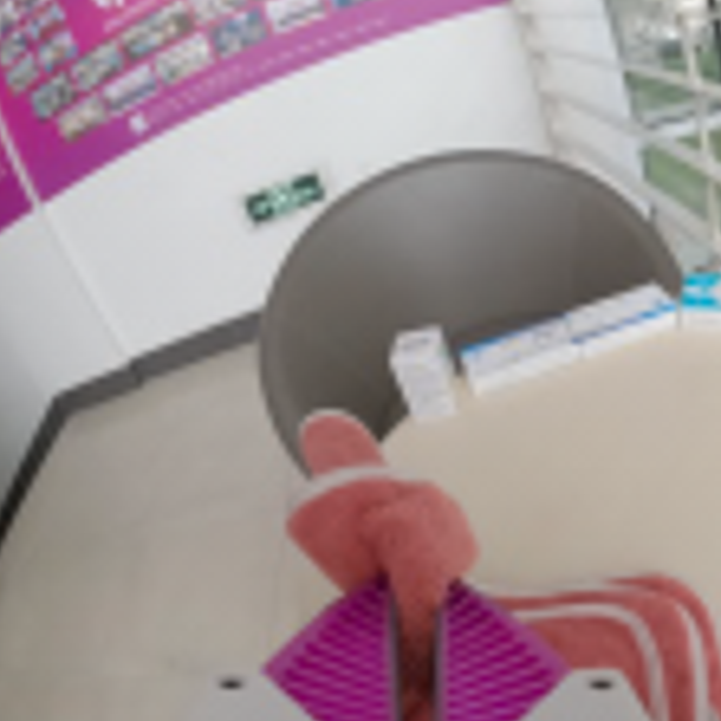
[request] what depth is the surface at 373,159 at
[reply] Around 219.7 centimetres
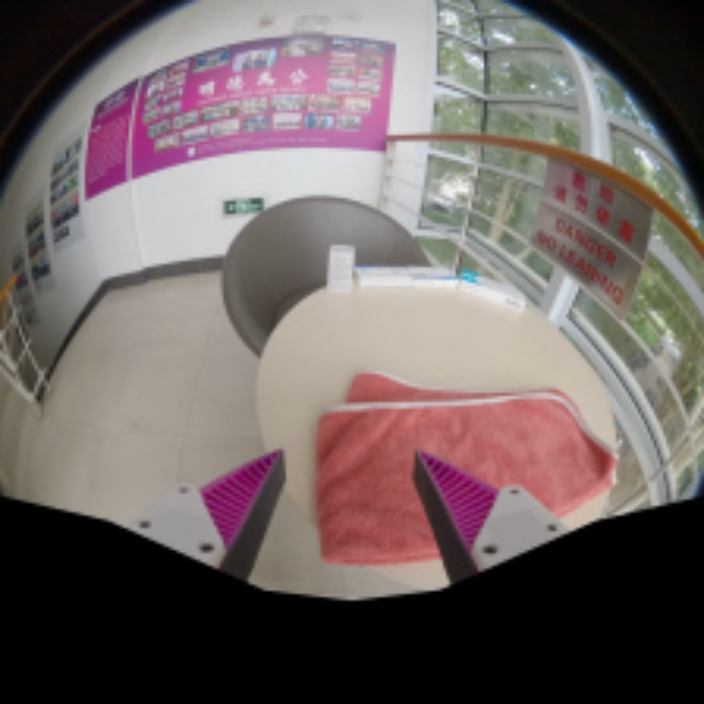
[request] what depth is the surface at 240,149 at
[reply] Around 153.2 centimetres
